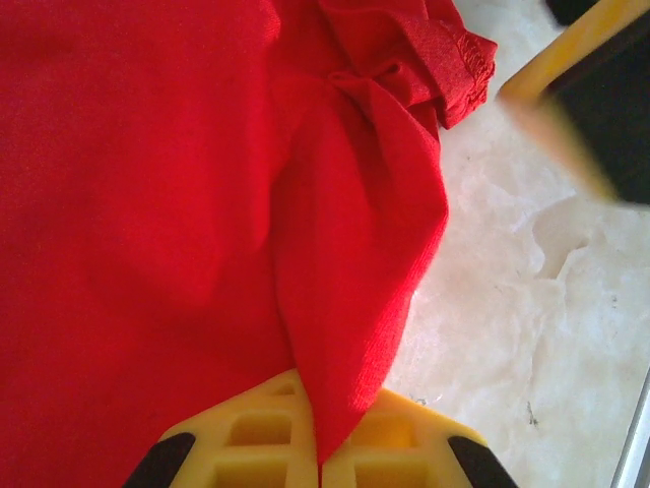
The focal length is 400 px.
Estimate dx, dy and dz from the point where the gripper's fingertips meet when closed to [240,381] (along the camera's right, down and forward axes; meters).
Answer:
(-0.025, 0.008, 0.031)

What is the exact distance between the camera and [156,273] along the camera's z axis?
12.8 centimetres

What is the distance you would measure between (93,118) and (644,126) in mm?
147

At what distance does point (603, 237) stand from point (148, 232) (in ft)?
0.667

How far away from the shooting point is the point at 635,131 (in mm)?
76

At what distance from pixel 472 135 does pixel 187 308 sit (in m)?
0.139

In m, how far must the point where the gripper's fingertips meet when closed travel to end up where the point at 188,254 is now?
0.066

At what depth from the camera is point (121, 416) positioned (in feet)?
0.400

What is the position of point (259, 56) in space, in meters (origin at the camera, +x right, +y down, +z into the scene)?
(-0.021, -0.069, 0.143)

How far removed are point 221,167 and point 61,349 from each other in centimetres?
7.6

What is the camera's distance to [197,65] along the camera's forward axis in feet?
0.453

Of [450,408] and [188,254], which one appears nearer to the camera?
[188,254]

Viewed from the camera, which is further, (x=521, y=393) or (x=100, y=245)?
(x=521, y=393)

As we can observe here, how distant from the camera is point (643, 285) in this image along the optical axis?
0.638 ft

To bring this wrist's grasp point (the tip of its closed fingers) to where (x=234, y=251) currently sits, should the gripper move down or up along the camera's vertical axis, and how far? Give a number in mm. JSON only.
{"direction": "up", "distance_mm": 33}

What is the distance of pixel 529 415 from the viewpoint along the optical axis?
16.3cm

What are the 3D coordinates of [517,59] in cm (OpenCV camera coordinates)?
(9.7, -9.2, 19.3)

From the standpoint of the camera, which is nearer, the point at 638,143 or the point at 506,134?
the point at 638,143

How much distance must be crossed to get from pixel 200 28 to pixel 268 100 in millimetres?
33

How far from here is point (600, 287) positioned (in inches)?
7.32

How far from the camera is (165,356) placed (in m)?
0.128

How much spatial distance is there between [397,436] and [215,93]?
122 millimetres

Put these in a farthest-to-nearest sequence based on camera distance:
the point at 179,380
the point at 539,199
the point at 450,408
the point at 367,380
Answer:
the point at 539,199
the point at 450,408
the point at 179,380
the point at 367,380

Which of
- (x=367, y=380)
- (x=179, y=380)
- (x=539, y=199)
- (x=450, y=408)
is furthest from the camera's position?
(x=539, y=199)

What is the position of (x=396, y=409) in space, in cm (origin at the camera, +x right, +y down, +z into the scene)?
(1.4, 3.0, 7.3)

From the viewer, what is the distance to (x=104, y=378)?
0.124m

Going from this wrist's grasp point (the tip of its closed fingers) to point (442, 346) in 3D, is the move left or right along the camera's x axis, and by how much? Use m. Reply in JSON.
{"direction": "right", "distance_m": 0.048}
